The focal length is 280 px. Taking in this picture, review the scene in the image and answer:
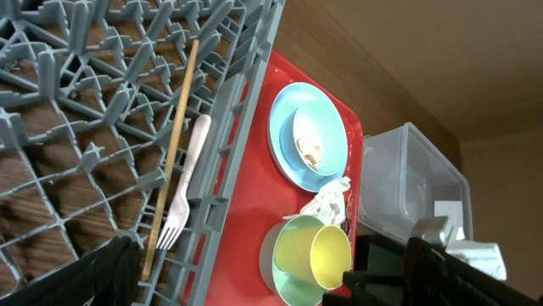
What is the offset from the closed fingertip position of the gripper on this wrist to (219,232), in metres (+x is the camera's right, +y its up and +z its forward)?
(-0.044, -0.034, 0.139)

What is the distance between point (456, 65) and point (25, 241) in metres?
0.83

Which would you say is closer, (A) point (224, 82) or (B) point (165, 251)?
(B) point (165, 251)

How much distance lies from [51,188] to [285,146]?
0.28 meters

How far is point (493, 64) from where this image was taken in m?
0.64

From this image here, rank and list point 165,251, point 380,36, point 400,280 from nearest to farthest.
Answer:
1. point 400,280
2. point 165,251
3. point 380,36

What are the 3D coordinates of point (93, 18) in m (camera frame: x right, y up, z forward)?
(-0.187, 0.141, 0.285)

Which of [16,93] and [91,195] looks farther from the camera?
[91,195]

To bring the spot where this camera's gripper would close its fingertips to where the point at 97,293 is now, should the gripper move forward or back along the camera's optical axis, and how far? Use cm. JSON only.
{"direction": "back", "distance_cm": 2.0}

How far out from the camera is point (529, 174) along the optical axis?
31.03 inches

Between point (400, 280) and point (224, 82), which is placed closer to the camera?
point (400, 280)

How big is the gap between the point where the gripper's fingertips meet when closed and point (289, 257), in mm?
261

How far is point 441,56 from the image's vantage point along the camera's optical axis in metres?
0.65

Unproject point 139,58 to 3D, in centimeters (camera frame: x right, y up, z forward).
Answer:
(-12.4, 8.9, 25.6)

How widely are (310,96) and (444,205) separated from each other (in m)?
0.47

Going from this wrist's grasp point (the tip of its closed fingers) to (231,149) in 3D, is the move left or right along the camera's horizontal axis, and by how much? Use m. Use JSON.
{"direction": "left", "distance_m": 0.039}

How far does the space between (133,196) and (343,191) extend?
31.2 cm

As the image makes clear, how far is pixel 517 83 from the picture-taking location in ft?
2.21

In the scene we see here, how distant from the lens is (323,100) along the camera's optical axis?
48.4 cm

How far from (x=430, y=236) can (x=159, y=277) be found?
257 millimetres

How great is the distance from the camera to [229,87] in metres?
0.34

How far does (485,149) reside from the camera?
2.940 ft

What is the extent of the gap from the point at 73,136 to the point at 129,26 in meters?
0.15

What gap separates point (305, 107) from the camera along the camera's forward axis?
1.416ft

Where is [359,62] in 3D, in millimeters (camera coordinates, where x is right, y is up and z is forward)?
(202, 210, 637)

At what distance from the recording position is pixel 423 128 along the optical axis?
0.80 m

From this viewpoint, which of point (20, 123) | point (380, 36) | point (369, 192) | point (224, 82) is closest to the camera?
point (20, 123)
